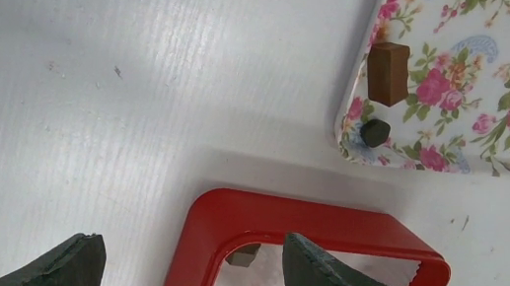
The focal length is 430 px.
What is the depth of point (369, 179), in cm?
31.6
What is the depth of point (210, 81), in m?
0.251
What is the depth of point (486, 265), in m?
0.403
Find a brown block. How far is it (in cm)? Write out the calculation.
Pixel: (387, 63)
Edge pixels: (386, 104), (389, 42)
Apparent size = sqrt((389 - 386)**2 + (104 - 42)**2) = 62 px
Physical size ~ 3.7 cm
Depth = focal length * physical size / apparent size = 430 * 3.7 / 62 = 25.7 cm
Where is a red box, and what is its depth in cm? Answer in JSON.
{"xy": [236, 219], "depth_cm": 25.3}
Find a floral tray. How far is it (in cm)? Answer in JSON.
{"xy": [494, 113], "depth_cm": 31.2}
